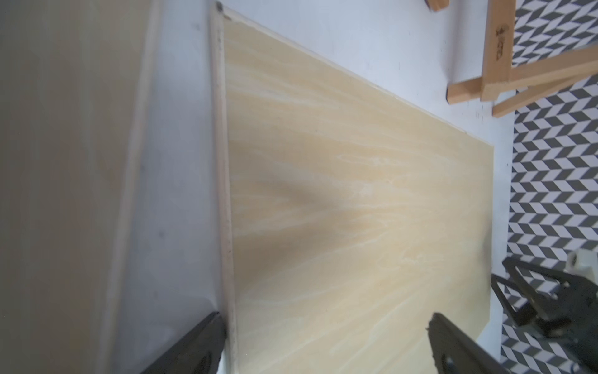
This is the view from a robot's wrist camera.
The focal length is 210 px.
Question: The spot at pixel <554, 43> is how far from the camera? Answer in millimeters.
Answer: 436 millimeters

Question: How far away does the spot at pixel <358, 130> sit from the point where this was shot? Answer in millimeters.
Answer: 146 millimeters

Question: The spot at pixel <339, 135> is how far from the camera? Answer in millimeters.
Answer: 135 millimeters

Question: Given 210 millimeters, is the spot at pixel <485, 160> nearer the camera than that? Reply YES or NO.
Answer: NO

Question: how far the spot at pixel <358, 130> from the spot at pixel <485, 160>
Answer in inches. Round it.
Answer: 13 inches

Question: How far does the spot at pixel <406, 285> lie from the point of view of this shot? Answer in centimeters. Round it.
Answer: 20 centimeters

